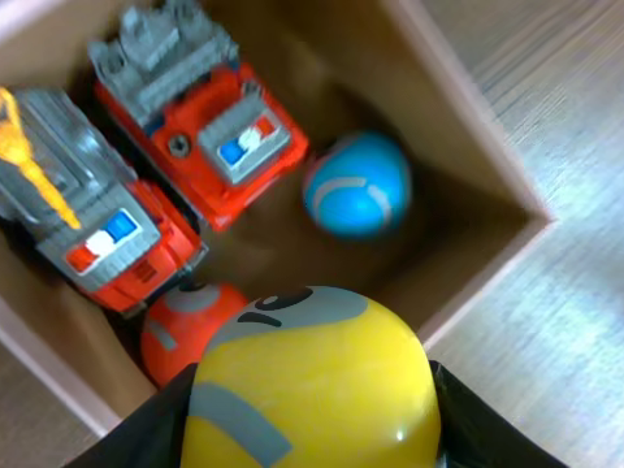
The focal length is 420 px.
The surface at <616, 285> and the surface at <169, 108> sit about thirteen inches from each other.
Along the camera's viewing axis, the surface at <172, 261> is eight inches out.
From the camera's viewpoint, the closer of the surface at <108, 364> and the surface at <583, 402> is the surface at <108, 364>.
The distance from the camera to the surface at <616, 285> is twelve inches.
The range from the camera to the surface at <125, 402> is seven inches.
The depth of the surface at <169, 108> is seven inches.
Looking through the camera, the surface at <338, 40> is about nine inches away.
